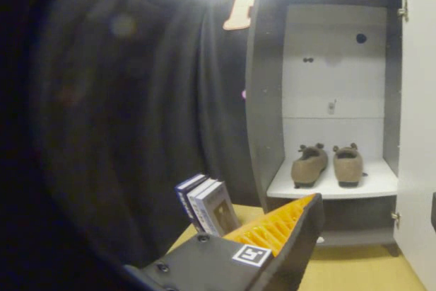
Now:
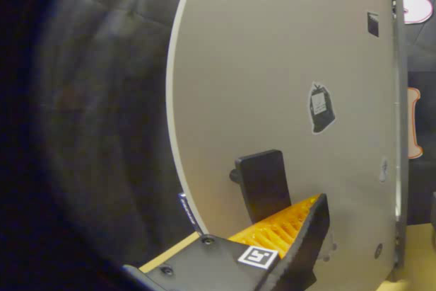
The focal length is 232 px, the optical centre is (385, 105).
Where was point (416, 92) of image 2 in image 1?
hidden
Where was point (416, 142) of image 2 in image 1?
hidden
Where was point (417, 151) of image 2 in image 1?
hidden
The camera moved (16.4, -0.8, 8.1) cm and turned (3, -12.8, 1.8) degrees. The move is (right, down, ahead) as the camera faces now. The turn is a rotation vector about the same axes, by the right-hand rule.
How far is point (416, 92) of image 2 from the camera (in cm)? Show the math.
Same point in image 1: hidden, so can't triangulate
Estimated depth ≈ 86.7 cm
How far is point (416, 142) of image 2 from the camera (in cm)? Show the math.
Same point in image 1: hidden, so can't triangulate
Estimated depth ≈ 89.2 cm
